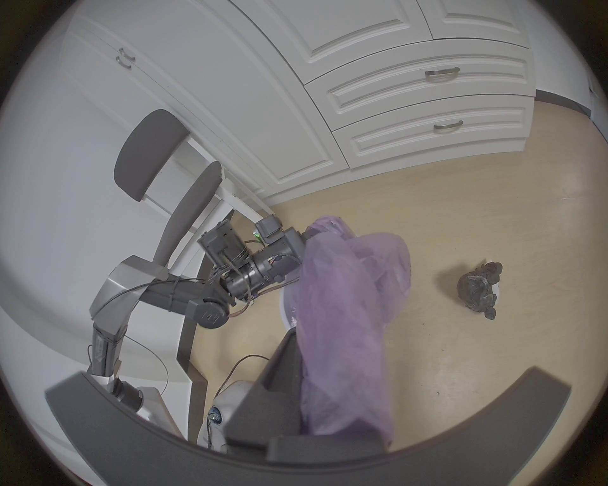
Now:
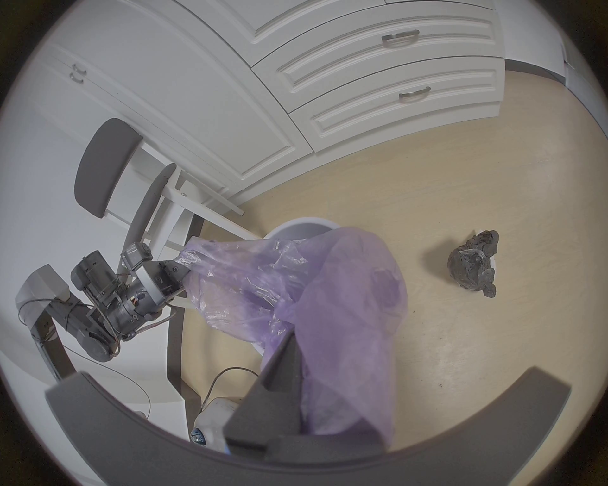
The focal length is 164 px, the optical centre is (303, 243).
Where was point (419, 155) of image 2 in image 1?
[445, 183]
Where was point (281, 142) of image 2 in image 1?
[321, 156]
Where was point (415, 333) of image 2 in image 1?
[422, 342]
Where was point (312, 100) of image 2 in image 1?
[355, 122]
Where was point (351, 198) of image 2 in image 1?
[379, 216]
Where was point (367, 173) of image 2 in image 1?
[396, 194]
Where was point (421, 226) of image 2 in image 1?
[439, 249]
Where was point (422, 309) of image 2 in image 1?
[430, 323]
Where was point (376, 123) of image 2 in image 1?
[410, 149]
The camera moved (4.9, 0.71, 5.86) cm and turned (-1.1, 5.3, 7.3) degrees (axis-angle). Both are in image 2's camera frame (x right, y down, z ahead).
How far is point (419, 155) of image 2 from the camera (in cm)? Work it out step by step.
In image 1: (445, 183)
Lens distortion: too large to triangulate
Depth ≈ 43.5 cm
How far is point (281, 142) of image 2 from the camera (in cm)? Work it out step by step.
In image 1: (321, 156)
Lens distortion: too large to triangulate
Depth ≈ 54.4 cm
